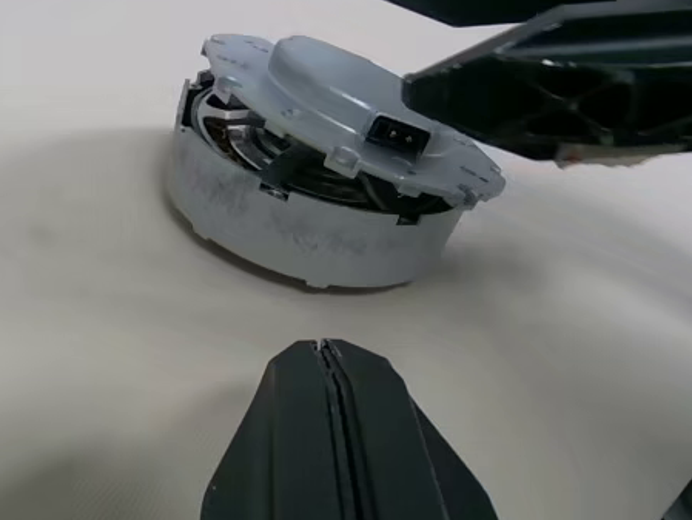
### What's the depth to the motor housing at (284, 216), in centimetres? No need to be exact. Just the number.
16

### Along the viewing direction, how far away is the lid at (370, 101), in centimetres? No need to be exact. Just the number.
15

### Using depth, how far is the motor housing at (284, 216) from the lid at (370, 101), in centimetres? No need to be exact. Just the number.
4

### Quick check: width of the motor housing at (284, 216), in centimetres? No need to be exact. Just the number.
8

